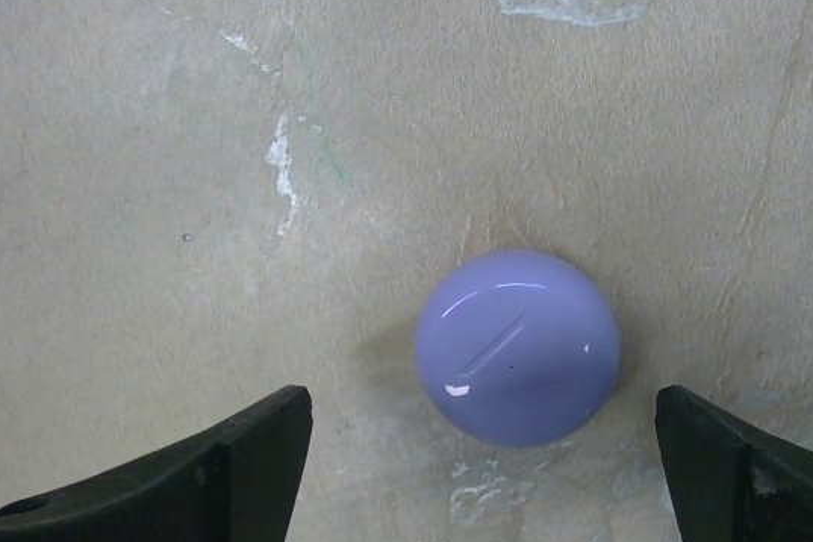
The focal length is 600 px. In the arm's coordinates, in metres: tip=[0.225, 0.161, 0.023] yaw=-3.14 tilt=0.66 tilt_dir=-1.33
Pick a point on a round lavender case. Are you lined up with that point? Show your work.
Round lavender case: pixel (515, 330)
Spot straight below the gripper: (482, 400)
Offset right in the image ~ 0.009 m
Offset up in the image ~ 0.020 m
Image right, in the arm's axes = (cos(yaw), sin(yaw)) = (cos(-3.14), sin(-3.14)) = (-1.000, -0.002)
Image up, in the arm's axes = (-sin(yaw), cos(yaw)) = (0.002, -1.000)
Move = offset right * image right + offset up * image up = 0.009 * (-1.000, -0.002) + 0.020 * (0.002, -1.000) = (-0.009, -0.020) m
New position = tip + move = (0.225, 0.161) + (-0.009, -0.020) = (0.216, 0.141) m
Length of the move = sqrt((-0.009)**2 + (-0.020)**2) = 0.022 m
Lined up (within 0.02 m)? 0.022 >= 0.02, so no
